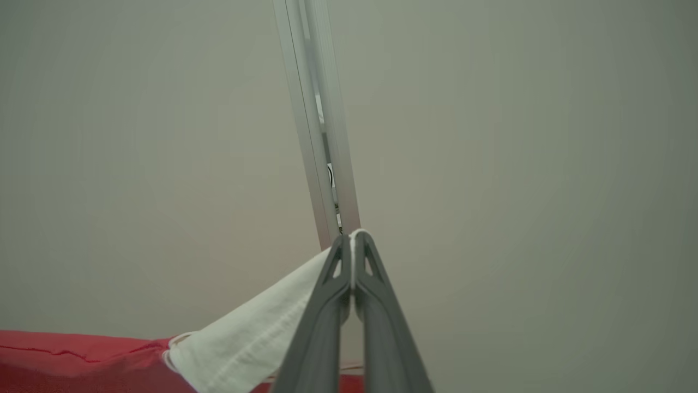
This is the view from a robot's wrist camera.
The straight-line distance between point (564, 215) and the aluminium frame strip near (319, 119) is 0.38 metres.
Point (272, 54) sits 0.37 metres from the camera.
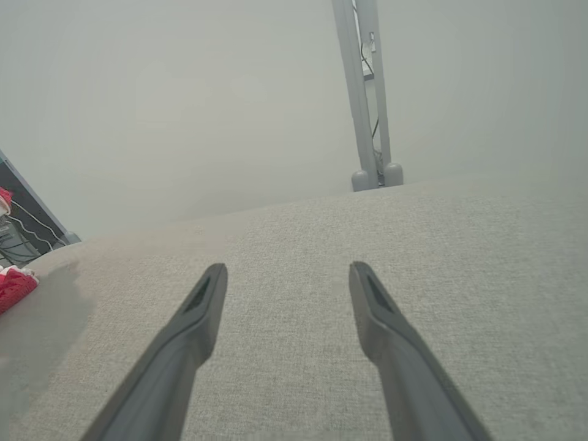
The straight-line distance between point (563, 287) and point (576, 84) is 0.58 metres.
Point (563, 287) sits 0.19 metres from the camera.
